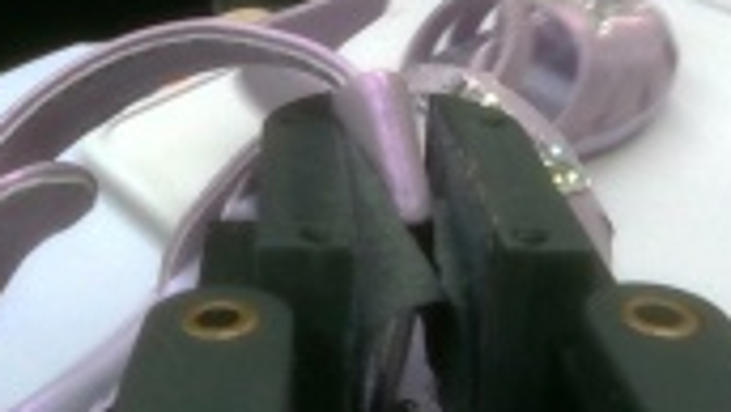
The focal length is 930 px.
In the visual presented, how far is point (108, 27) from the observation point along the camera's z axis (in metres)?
1.438

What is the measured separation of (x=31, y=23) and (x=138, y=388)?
54.12 inches

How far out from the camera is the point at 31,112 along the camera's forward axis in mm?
159

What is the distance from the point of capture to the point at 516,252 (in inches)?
3.05

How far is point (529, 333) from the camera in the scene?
0.261 ft

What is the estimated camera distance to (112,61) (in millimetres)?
147

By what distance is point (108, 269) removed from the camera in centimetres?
49.4

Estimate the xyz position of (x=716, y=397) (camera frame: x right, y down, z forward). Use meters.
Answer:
(0.023, 0.013, 0.066)

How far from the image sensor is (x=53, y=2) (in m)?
1.325

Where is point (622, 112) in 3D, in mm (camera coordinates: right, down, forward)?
(81, -30, 299)

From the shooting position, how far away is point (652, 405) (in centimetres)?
6.5

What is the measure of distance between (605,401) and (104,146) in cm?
24.8

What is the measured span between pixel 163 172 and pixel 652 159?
158 mm

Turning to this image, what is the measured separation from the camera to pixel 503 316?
79mm

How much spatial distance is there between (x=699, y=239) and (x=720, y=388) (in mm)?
226

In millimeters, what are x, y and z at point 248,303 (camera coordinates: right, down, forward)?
(-9, 8, 73)
